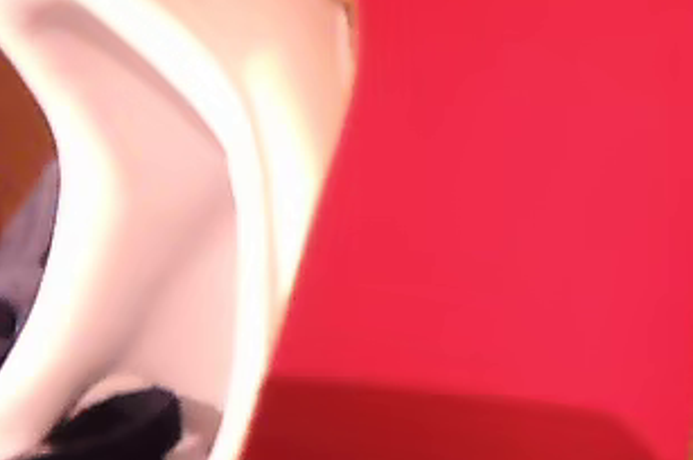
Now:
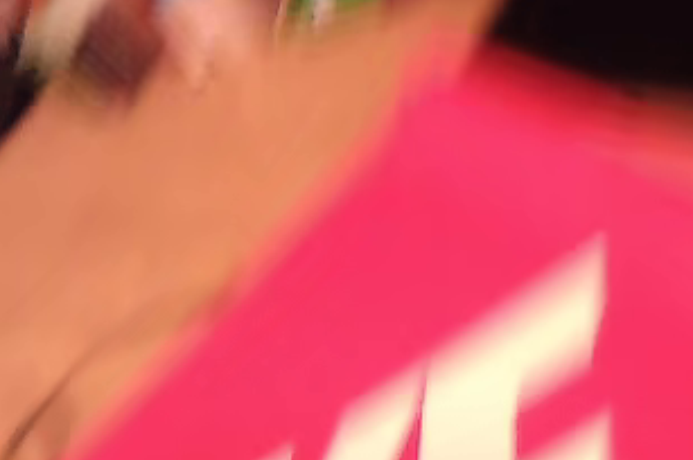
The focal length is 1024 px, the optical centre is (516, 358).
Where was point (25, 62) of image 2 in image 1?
out of view
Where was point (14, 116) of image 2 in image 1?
out of view
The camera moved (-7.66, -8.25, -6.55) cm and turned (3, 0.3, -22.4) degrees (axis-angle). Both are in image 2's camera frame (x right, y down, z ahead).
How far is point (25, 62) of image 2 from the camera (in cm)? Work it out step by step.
Match in image 1: out of view, so can't triangulate
Estimated depth ≈ 75.9 cm
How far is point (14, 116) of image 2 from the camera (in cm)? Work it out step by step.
Match in image 1: out of view, so can't triangulate
Estimated depth ≈ 75.8 cm
